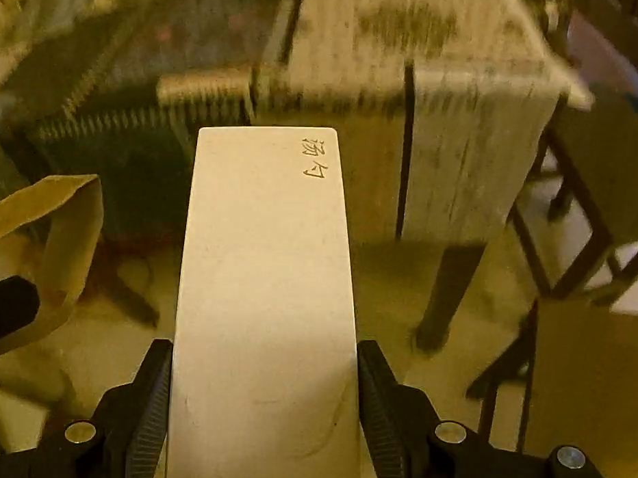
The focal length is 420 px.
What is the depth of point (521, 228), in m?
0.769
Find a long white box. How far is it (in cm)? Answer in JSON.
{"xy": [262, 451], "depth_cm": 8.6}
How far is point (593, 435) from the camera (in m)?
0.301
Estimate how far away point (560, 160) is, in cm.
50.8
